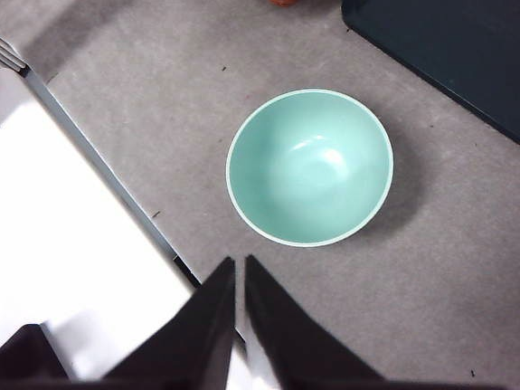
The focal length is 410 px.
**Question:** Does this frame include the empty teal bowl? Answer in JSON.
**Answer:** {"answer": true}

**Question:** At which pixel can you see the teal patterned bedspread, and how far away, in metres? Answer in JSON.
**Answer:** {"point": null, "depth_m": null}

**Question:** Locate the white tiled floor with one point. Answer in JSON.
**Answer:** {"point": null}

